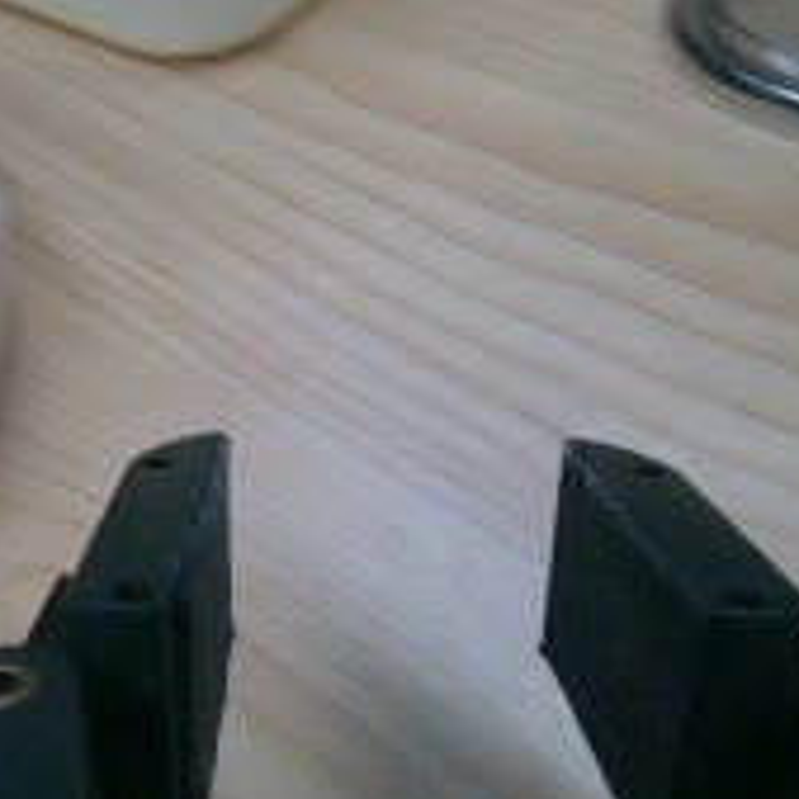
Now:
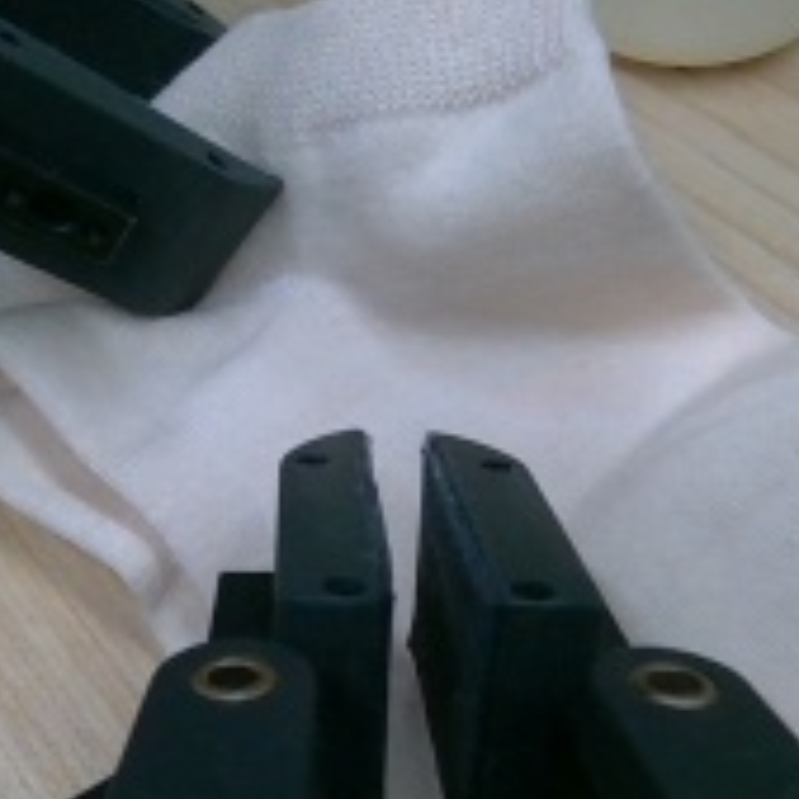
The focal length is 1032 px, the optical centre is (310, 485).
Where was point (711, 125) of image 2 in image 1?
[221, 98]
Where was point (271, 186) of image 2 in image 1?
moved
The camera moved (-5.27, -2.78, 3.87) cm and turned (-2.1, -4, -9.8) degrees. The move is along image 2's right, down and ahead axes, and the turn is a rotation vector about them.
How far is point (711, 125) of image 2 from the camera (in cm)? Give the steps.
In image 1: (221, 98)
Lens distortion: small
Corrected for the turn = (221, 98) rotated by (2.1, 4, 9.8) degrees = (363, 51)
Parallax in x = 363 - 711 = -348 px
Pixels from centre = 363 - 310 = 53 px
Depth = (focal length × move right - pixels from centre × move ahead) / parallax = (1032 × (-5.27) - 53 × 3.87) / (-348) = (-5438.64 - 205.11) / (-348) = -5643.75 / (-348) = 16.2 cm
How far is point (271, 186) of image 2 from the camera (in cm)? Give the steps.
In image 1: it moved, so can't triangulate
Depth by eye ≈ 13.3 cm
